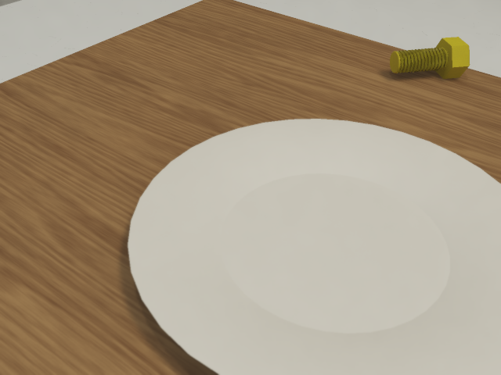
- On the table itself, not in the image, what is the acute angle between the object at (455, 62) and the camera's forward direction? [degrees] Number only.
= 77
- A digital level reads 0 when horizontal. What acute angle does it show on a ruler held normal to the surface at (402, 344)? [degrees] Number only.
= 67
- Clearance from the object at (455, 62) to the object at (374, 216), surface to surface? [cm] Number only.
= 9
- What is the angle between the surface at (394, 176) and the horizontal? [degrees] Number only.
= 23
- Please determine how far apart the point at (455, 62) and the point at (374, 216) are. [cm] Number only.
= 17
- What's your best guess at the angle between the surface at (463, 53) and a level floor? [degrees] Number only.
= 60
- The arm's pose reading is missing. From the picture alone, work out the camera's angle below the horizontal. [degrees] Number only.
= 38
